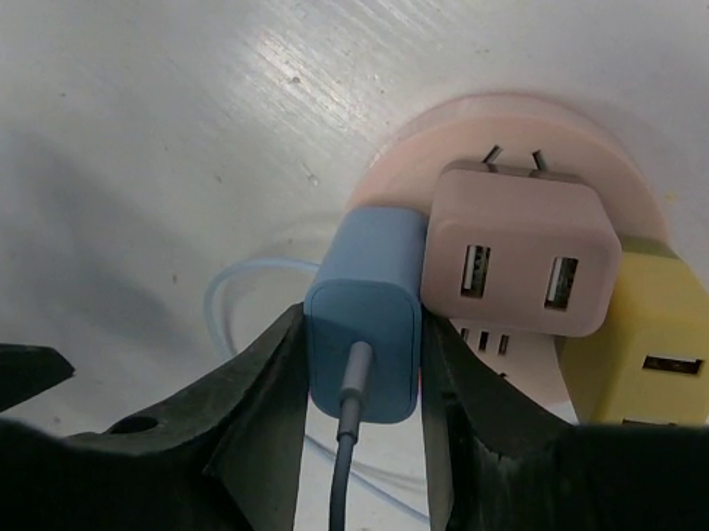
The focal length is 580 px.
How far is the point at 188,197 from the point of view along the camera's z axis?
0.219m

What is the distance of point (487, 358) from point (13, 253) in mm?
206

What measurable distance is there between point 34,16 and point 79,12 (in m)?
0.018

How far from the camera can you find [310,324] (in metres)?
0.135

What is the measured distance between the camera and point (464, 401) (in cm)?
8.4

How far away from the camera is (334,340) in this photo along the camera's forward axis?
0.447 ft

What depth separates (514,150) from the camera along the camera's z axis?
0.496ft

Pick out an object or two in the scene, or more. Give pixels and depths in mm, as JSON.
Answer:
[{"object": "blue plug", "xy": [366, 323], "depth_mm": 133}]

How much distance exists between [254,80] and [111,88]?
0.181 feet

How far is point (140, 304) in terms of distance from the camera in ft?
0.816

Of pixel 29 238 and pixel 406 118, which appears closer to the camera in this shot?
pixel 406 118

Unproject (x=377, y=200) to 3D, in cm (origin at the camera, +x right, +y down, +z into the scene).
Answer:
(0.7, -1.9, 16.6)

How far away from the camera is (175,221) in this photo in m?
0.225

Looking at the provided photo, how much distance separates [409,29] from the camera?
0.172m

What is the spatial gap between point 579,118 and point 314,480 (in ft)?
0.653

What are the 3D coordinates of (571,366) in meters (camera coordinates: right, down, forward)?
(0.060, 0.028, 0.157)

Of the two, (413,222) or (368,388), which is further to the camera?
(413,222)

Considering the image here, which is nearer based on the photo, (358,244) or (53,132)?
(358,244)
